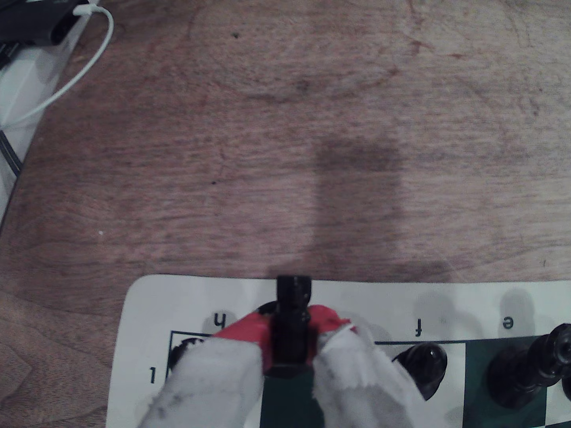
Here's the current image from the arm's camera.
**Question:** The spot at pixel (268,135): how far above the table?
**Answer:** 0.000 m

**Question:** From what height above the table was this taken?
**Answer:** 0.180 m

